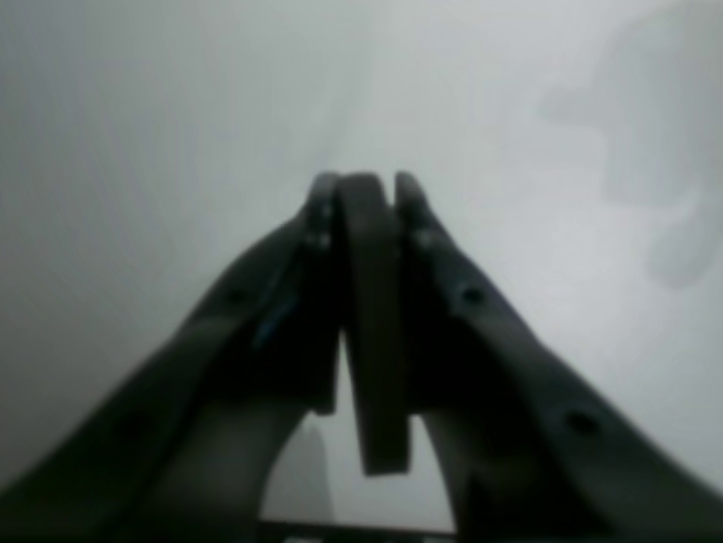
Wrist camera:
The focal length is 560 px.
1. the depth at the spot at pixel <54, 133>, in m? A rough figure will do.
0.28 meters.
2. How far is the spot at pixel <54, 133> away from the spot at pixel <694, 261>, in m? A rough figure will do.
0.30 meters.
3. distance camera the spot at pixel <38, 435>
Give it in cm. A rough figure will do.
24 centimeters.
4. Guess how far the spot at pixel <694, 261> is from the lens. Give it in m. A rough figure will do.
0.22 meters.
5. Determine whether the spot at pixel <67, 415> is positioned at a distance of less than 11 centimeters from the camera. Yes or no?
No.
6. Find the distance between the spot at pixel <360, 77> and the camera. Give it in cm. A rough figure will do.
26 centimeters.
